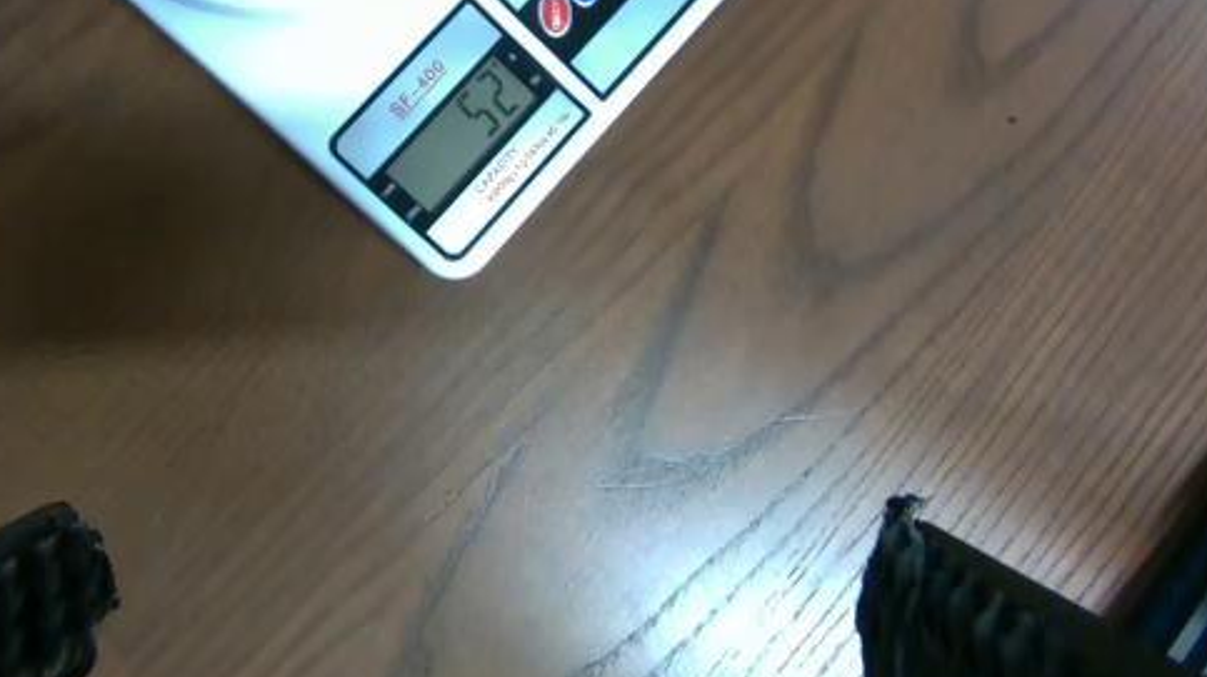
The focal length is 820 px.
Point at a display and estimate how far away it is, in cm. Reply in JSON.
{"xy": [471, 126], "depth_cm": 26.2}
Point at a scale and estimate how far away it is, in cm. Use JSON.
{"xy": [443, 48], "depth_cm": 26.0}
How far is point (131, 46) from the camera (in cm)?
27.3
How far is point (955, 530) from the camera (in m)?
0.282
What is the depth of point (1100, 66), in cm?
30.2
